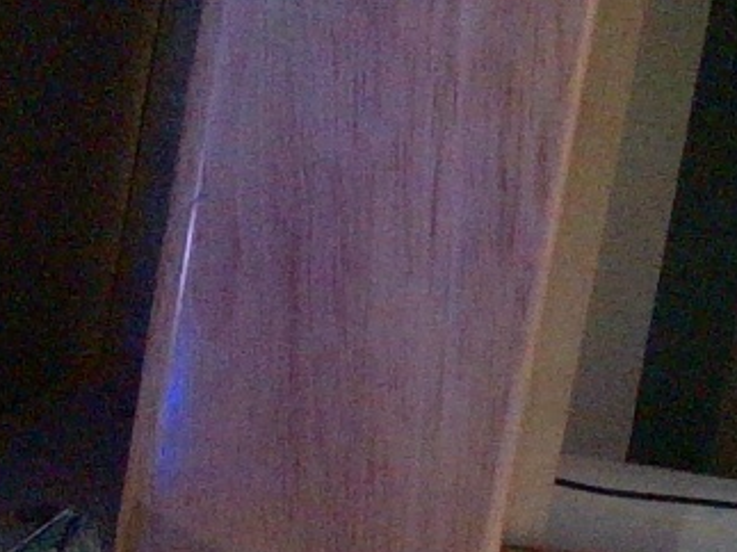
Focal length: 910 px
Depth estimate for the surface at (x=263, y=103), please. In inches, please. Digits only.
4.1
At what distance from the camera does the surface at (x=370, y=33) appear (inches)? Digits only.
4.1
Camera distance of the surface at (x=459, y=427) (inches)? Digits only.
4.1
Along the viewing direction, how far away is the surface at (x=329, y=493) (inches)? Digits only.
4.1
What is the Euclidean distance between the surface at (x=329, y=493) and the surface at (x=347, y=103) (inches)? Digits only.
1.8
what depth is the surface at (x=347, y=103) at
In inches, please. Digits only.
4.1
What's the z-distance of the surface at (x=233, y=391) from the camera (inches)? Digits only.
4.1
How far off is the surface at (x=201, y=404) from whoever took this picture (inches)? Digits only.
4.1
